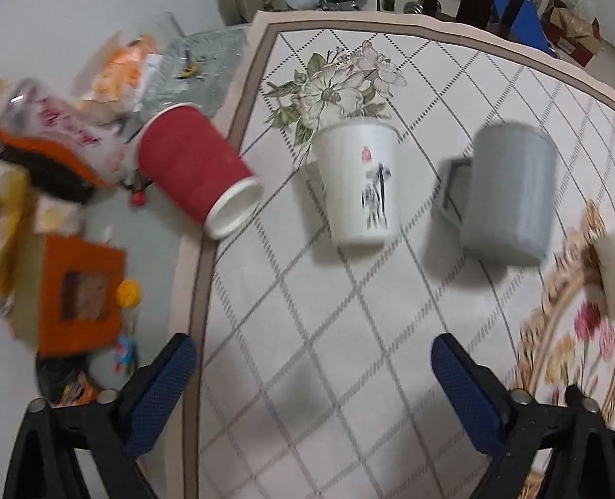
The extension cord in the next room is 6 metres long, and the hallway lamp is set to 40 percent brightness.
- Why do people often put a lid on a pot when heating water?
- A lid keeps the heat in, so the water boils faster.
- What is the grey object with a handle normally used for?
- Drinking hot drinks
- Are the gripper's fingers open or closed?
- They are open
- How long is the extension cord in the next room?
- 6 metres
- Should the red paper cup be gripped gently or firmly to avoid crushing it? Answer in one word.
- Gently
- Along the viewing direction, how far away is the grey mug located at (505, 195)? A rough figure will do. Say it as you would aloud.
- Seventeen centimetres
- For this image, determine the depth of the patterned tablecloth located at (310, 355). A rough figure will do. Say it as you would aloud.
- Twenty-five centimetres
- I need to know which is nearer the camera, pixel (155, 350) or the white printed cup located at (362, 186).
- The white printed cup located at (362, 186)
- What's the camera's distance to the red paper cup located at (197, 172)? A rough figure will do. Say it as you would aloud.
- Twenty-two centimetres
